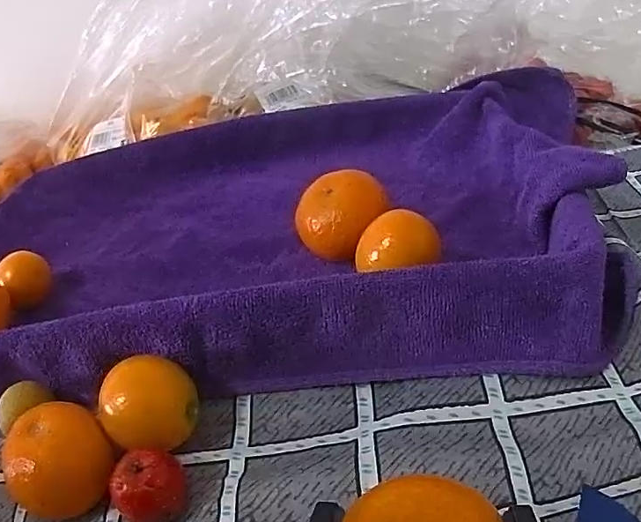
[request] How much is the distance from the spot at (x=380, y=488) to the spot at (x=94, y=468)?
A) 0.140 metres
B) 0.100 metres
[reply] B)
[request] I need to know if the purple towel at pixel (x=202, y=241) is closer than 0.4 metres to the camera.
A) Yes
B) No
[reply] A)
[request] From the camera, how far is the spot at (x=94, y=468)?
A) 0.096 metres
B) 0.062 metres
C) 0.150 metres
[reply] C)
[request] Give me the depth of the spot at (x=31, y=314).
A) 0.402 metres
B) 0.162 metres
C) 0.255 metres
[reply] C)
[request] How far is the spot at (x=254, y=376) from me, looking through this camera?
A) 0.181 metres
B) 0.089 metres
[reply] A)
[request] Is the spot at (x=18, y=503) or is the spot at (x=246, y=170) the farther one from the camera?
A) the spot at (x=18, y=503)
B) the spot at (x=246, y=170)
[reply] B)
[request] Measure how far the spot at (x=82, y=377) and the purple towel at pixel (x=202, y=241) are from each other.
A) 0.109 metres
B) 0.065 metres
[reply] A)
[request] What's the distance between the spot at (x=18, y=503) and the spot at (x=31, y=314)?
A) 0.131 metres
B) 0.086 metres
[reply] A)
